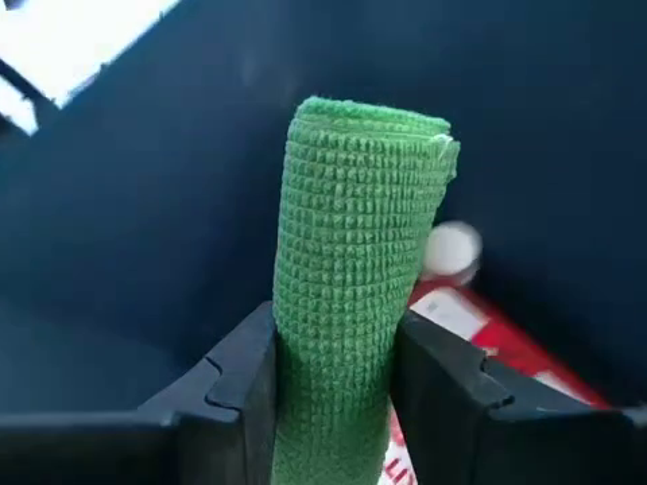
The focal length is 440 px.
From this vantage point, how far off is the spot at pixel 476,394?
Roughly 0.064 meters from the viewpoint.
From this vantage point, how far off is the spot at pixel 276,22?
Roughly 0.218 meters from the viewpoint.
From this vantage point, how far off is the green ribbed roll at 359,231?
Roughly 0.084 meters from the viewpoint.
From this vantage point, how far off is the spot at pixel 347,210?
Roughly 0.082 meters from the viewpoint.
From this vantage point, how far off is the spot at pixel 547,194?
Roughly 0.231 meters from the viewpoint.
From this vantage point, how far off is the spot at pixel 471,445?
Roughly 0.064 meters from the viewpoint.
